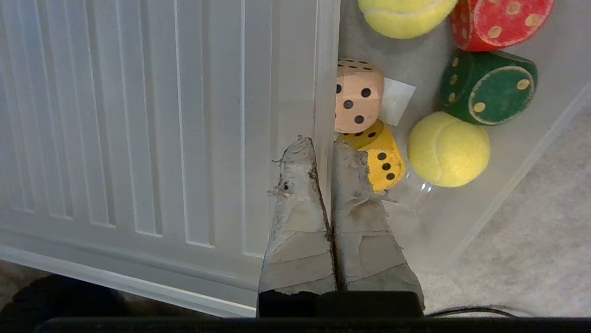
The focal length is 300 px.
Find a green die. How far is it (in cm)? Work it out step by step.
Location: (487, 88)
Edges: (477, 125), (498, 51)
Size in the image = √((498 − 477)² + (125 − 51)²) = 77 px
Actual size ≈ 5.4 cm
Depth = focal length × actual size / size in the image = 300 × 5.4 / 77 = 21.0 cm
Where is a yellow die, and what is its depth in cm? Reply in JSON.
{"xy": [386, 162], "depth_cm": 25.3}
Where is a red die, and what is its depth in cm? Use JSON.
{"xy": [501, 21], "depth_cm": 19.2}
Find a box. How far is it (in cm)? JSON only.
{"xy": [438, 222], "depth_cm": 32.2}
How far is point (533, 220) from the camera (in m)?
0.353
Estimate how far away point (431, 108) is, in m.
0.280
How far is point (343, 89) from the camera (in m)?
0.224
